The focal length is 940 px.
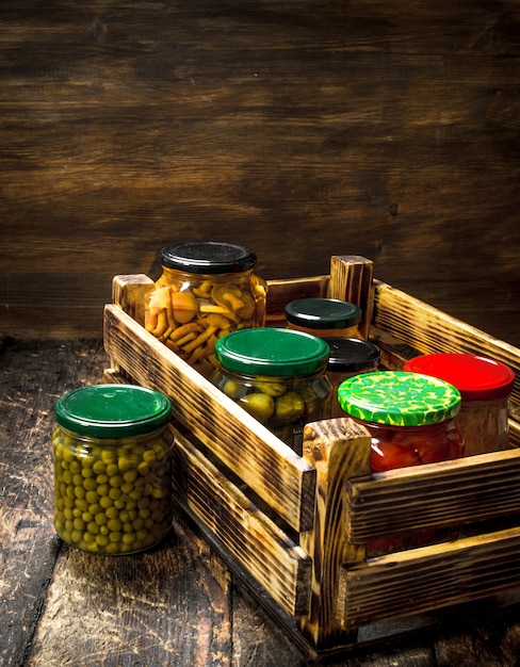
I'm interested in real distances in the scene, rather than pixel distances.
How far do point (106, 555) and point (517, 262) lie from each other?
96 cm

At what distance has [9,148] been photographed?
145cm

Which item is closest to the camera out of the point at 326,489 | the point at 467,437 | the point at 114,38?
the point at 326,489

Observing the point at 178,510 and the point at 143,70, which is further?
the point at 143,70

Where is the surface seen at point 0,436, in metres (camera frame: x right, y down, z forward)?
(-0.32, 0.13, 1.17)

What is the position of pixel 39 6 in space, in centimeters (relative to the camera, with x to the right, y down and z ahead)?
(-32, -48, 139)

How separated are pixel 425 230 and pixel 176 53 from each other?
0.49 meters

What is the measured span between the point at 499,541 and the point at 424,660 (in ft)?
0.39

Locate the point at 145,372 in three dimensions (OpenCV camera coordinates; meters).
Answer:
(-0.13, 0.04, 1.06)

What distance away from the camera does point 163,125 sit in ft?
4.79

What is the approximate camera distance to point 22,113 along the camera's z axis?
1435 mm

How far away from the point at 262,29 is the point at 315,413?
75 cm

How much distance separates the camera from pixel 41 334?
1561 millimetres

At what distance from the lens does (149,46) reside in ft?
4.66

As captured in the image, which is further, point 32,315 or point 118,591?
point 32,315

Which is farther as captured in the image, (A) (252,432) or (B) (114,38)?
(B) (114,38)

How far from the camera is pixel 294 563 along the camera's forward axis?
753 mm

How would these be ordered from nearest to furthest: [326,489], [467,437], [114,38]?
1. [326,489]
2. [467,437]
3. [114,38]

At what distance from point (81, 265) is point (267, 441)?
32.0 inches

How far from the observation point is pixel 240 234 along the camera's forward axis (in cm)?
153

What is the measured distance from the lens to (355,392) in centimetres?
82

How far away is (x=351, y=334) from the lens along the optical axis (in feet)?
3.73

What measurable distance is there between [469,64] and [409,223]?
0.27m
